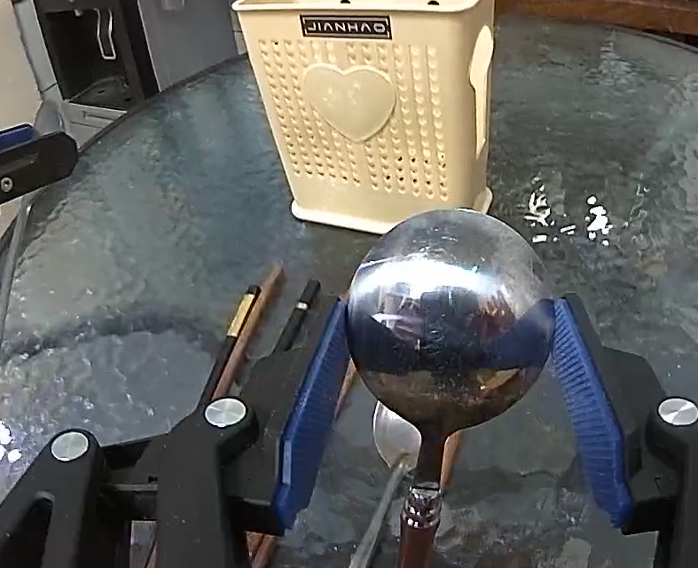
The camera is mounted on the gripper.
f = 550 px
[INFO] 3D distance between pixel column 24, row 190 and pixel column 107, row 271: 21.0 cm
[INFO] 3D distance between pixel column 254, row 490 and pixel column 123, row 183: 44.7 cm
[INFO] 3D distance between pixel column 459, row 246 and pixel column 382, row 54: 17.6 cm
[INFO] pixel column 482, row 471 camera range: 23.4 cm
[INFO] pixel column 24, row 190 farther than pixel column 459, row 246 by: 5.7 cm
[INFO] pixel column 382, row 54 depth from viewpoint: 26.0 cm
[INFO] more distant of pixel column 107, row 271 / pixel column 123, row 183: Pixel column 123, row 183
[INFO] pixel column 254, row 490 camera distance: 7.6 cm
